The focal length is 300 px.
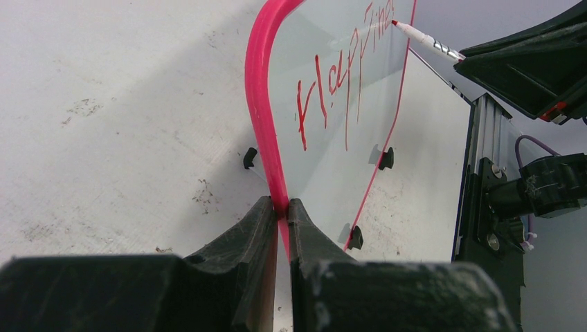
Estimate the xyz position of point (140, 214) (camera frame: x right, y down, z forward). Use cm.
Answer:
(-13.8, 4.1, 27.1)

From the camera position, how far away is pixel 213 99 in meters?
0.353

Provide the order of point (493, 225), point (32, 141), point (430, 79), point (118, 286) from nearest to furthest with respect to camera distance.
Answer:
point (118, 286) < point (32, 141) < point (493, 225) < point (430, 79)

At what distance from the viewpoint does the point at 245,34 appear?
1.371 feet

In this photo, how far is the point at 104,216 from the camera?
25.8 cm

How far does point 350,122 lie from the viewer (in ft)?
0.747

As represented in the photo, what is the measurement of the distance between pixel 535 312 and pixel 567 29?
466mm

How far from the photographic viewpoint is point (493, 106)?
2.338 ft

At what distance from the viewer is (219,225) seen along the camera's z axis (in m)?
0.302

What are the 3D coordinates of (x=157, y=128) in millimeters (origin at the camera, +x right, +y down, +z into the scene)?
(-139, -43, 309)

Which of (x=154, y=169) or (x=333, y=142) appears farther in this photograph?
(x=154, y=169)

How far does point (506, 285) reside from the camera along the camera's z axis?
0.477m

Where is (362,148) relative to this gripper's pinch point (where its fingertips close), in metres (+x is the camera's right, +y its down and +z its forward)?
(0.074, -0.038, 0.143)

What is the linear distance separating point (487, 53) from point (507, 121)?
58.0 cm

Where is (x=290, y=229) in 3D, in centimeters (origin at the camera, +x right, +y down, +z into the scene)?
(0.0, 2.0, 10.2)

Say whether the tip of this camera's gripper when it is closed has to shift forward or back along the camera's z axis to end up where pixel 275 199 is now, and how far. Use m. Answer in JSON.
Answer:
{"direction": "back", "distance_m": 0.019}

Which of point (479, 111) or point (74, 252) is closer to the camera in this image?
point (74, 252)

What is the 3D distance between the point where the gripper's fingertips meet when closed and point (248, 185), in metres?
0.189

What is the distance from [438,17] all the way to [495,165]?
33.7 centimetres

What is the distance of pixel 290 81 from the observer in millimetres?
124

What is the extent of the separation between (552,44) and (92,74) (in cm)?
40.9

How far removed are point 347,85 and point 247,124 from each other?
0.622ft

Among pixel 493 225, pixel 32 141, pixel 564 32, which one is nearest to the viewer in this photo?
pixel 564 32

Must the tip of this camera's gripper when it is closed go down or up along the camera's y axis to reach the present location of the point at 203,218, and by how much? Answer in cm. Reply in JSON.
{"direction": "down", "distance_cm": 3.1}

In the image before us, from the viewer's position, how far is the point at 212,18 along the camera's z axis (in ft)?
1.313

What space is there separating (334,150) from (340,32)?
3.07 inches
